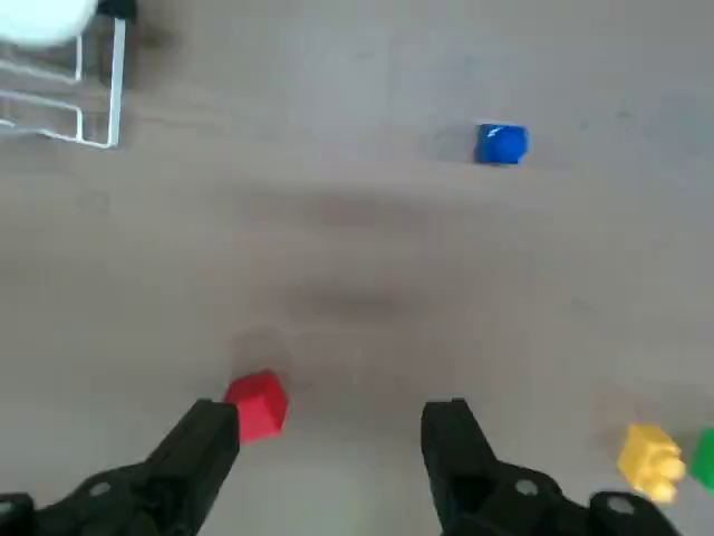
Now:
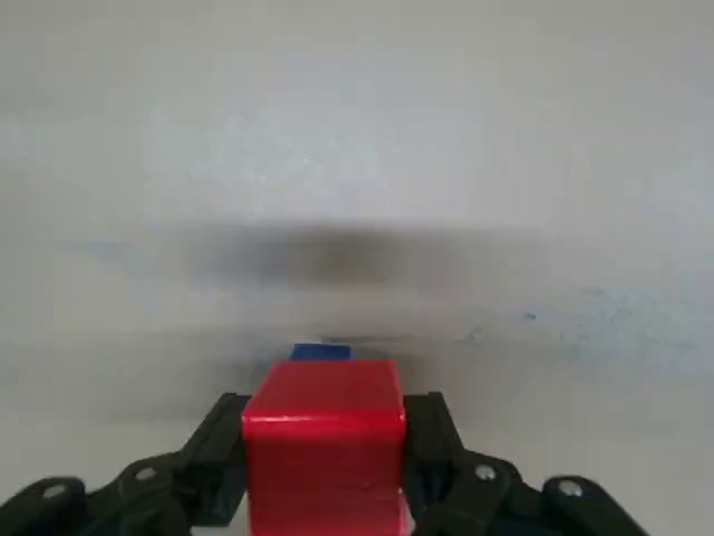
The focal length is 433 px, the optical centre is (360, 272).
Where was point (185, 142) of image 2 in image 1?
out of view
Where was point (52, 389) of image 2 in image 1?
[332, 147]
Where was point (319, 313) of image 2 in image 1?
[497, 104]
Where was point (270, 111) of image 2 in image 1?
out of view
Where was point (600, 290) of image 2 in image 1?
[671, 98]
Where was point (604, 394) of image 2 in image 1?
[662, 168]
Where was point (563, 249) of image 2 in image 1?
[653, 69]
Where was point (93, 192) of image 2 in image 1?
[370, 18]
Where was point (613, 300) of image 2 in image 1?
[678, 105]
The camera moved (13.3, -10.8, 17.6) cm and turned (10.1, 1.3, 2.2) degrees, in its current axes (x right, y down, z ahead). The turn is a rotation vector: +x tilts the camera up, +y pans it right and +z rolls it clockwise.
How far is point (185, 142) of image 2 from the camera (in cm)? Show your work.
In image 1: out of view, so can't triangulate
Estimated depth ≈ 22.3 cm
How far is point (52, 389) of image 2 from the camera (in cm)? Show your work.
In image 1: (332, 147)
Lens distortion: small
Without the rotation = (332, 147) rotated by (-10.1, -1.3, -2.2) degrees = (320, 228)
Shift in x = 320 - 52 = 268 px
Pixels from centre = 320 - 360 = -40 px
Depth = (focal length · move right - pixels from centre · move ahead) / shift = (433 · 13.3 - (-40) · 17.6) / 268 = (5758.9 - (-704)) / 268 = 6462.9 / 268 = 24.1 cm
